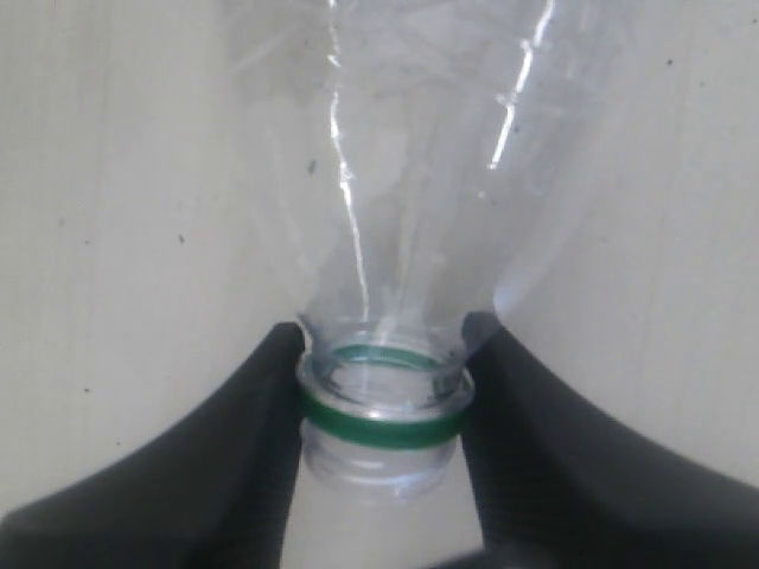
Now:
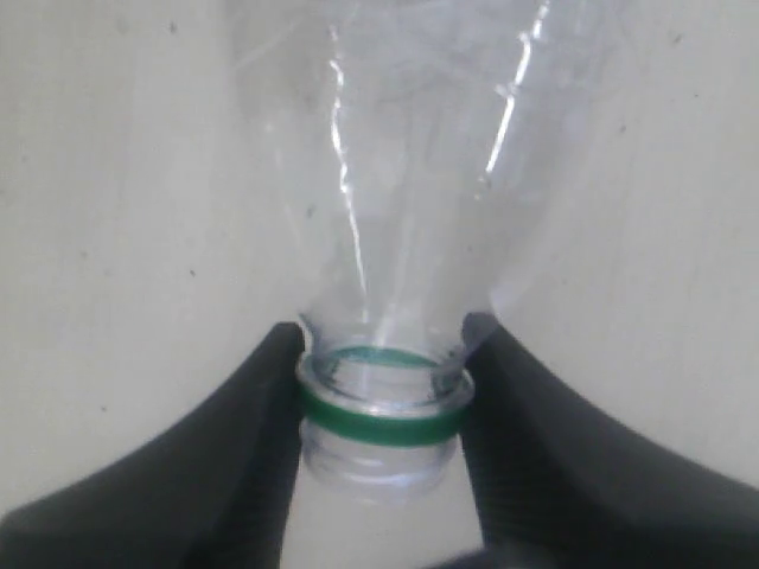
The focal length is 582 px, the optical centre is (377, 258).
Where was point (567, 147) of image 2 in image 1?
[603, 81]
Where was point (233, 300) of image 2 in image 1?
[226, 268]
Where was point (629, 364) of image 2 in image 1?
[672, 328]
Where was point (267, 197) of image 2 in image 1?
[261, 151]
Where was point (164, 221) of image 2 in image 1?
[147, 181]
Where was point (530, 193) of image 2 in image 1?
[560, 136]
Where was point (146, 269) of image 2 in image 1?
[130, 236]
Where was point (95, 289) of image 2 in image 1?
[75, 260]
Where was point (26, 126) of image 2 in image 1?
out of view
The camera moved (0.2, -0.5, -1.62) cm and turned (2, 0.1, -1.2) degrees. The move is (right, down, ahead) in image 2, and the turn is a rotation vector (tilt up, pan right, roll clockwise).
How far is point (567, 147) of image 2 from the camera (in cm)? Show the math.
In image 1: (603, 81)
Lens distortion: small
Corrected for the turn = (603, 81) rotated by (-2, -0.1, 1.2) degrees = (603, 108)
Shift in y = 108 - 147 = -39 px
Pixels from centre = 108 - 258 = -150 px
Depth = (focal length * move down - pixels from centre * move ahead) / shift = (582 * (-0.5) - (-150) * (-1.62)) / (-39) = (-291 - 243) / (-39) = -534 / (-39) = 13.7 cm
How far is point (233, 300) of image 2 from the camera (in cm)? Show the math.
In image 1: (226, 268)
Lens distortion: small
Corrected for the turn = (226, 268) rotated by (-2, -0.1, 1.2) degrees = (224, 285)
Shift in y = 285 - 300 = -15 px
Pixels from centre = 285 - 258 = 27 px
Depth = (focal length * move down - pixels from centre * move ahead) / shift = (582 * (-0.5) - 27 * (-1.62)) / (-15) = (-291 - (-43.74)) / (-15) = -247.26 / (-15) = 16.5 cm
